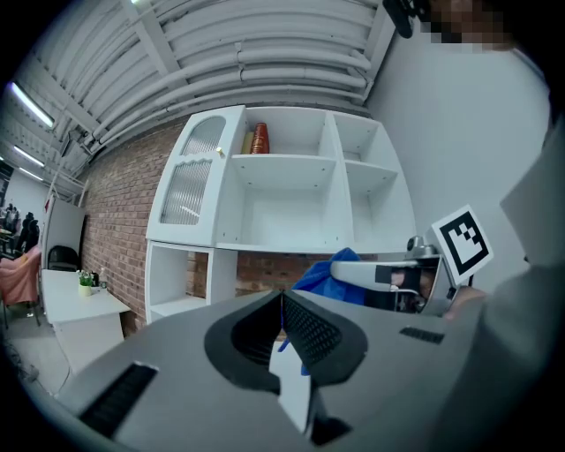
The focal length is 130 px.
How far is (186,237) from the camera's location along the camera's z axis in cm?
35.6

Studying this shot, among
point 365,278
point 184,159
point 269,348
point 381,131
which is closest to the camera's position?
point 269,348

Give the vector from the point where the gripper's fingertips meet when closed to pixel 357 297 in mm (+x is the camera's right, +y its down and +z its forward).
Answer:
(94, 45, 44)

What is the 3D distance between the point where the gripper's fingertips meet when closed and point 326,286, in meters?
0.08

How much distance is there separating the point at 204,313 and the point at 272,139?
82.8cm

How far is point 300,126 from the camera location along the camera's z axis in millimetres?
600

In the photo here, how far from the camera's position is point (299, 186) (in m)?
0.63

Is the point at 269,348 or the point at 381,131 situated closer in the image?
the point at 269,348

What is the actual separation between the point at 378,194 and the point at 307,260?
49.2 cm

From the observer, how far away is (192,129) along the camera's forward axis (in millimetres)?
472

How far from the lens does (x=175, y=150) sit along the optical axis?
0.44 metres

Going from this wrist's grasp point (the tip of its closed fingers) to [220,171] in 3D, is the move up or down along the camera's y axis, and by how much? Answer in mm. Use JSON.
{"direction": "up", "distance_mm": 233}

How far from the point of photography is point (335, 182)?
469 mm

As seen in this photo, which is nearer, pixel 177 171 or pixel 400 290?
pixel 400 290

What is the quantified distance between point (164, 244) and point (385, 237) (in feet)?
2.96

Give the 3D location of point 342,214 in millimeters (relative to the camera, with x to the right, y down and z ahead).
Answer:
(195, -34, 408)

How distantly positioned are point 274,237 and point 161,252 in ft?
1.57

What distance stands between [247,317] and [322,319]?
4.2 cm

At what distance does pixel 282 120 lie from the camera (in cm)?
56.9

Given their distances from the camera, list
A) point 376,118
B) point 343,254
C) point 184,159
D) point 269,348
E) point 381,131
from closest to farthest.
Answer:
point 269,348
point 343,254
point 184,159
point 381,131
point 376,118

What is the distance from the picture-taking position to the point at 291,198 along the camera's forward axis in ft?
2.18

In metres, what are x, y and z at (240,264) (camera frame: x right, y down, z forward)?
(-0.215, 0.200, 0.651)

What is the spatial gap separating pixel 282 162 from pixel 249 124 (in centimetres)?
36.0

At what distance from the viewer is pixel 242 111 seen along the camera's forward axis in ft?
1.60

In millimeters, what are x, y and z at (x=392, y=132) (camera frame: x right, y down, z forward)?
(873, -738, 753)

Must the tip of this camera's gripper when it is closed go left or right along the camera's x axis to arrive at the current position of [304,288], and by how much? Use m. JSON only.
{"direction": "right", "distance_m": 0.021}

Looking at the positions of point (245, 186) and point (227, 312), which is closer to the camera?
point (227, 312)
